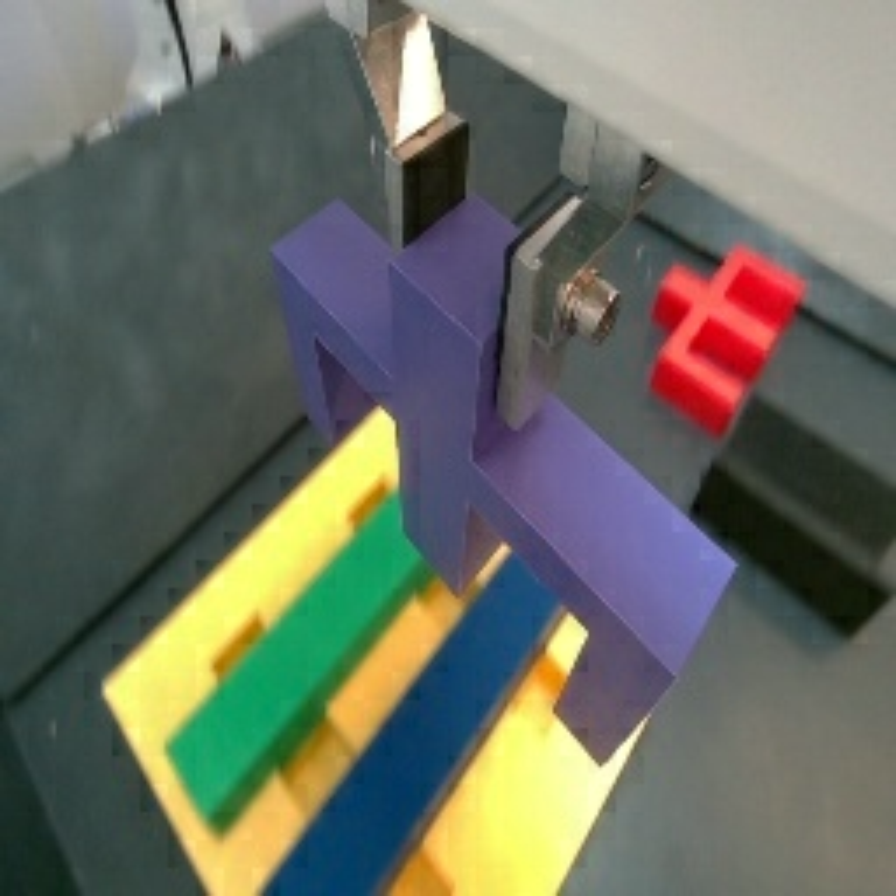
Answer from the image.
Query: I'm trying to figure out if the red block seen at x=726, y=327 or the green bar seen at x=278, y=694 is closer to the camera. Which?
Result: The green bar.
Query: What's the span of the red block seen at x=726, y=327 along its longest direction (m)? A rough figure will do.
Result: 0.16 m.
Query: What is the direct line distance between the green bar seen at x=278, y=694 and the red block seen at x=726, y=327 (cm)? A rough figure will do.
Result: 42 cm.
